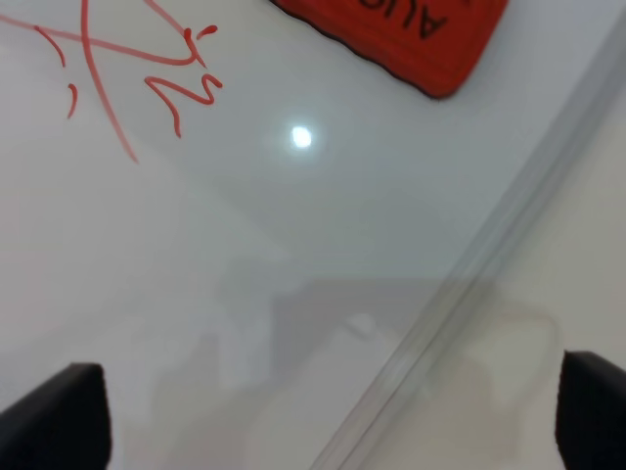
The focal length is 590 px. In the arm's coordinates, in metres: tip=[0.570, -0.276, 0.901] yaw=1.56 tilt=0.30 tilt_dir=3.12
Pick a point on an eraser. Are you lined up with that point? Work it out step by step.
Eraser: pixel (391, 40)
Spot straight below the gripper: (307, 268)
Gap right in the image ≈ 0.036 m
Gap up in the image ≈ 0.100 m
Image right, in the arm's axes = (cos(yaw), sin(yaw)) = (cos(1.56), sin(1.56)) = (0.011, 1.000)
Image up, in the arm's axes = (-sin(yaw), cos(yaw)) = (-1.000, 0.011)
Move = gap right × image right + gap up × image up = 0.036 × (0.011, 1.000) + 0.100 × (-1.000, 0.011) = (-0.100, 0.037) m
Goal = tip + move = (0.570, -0.276) + (-0.100, 0.037) = (0.470, -0.239) m
Distance to move = √((-0.100)² + 0.037²) = 0.107 m
Lined up (within 0.02 m)? 0.107 ≥ 0.02, so no
